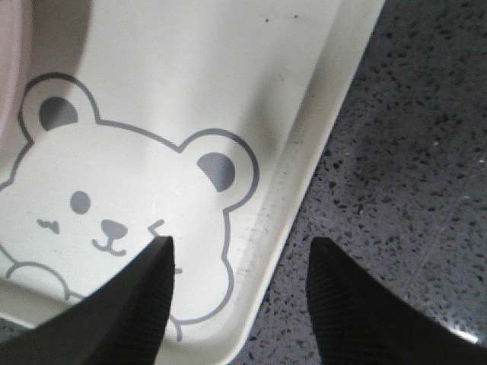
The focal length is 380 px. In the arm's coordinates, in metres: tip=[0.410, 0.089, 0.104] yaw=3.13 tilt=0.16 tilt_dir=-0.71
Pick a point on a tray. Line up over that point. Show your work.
Tray: at (156, 127)
Spot straight below the gripper: (254, 217)
Error right in the image ≈ -0.041 m
Error up in the image ≈ 0.036 m
Image right, in the arm's axes = (cos(yaw), sin(yaw)) = (cos(3.13), sin(3.13)) = (-1.000, 0.012)
Image up, in the arm's axes = (-sin(yaw), cos(yaw)) = (-0.012, -1.000)
Move = error right × image right + error up × image up = -0.041 × (-1.000, 0.012) + 0.036 × (-0.012, -1.000) = (0.041, -0.036) m
Goal = tip + move = (0.410, 0.089) + (0.041, -0.036) = (0.451, 0.053) m
Distance to move = √(0.041² + (-0.036)²) = 0.055 m
Lined up before moving (within 0.02 m)? 0.055 ≥ 0.02, so no
